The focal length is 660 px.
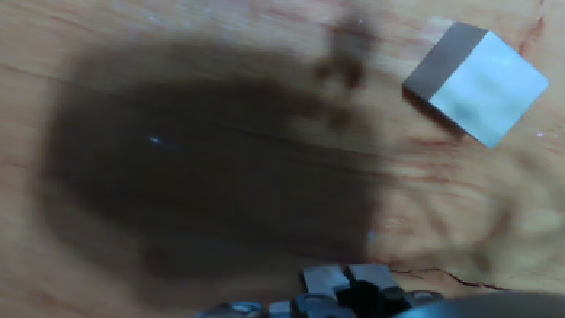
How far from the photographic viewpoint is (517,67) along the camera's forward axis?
1.230 ft

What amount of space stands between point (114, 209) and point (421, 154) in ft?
0.668

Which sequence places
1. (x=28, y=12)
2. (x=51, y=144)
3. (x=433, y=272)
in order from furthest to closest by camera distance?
(x=433, y=272), (x=51, y=144), (x=28, y=12)

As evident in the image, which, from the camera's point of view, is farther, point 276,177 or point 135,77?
point 276,177

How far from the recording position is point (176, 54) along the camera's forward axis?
0.399 meters

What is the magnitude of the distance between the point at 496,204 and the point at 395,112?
0.312 feet

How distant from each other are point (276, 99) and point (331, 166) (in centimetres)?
5.8

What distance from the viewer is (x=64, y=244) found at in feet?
1.396

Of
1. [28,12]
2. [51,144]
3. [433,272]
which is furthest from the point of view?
[433,272]

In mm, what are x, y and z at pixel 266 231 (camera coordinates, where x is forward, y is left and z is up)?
(439, 11, -48)

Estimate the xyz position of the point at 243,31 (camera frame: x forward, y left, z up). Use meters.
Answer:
(0.400, 0.024, 0.078)

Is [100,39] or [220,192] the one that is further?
[220,192]

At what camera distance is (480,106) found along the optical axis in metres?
0.379

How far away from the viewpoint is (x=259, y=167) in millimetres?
426

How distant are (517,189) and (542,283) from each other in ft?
0.240

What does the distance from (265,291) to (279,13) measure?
0.186m

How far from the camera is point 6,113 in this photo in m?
0.397

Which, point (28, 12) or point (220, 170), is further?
point (220, 170)

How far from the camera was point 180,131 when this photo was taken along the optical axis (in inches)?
16.25

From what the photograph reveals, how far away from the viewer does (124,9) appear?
1.270 feet

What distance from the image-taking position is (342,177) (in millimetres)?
434

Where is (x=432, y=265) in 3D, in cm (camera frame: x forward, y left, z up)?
(46.0, -10.1, -7.2)
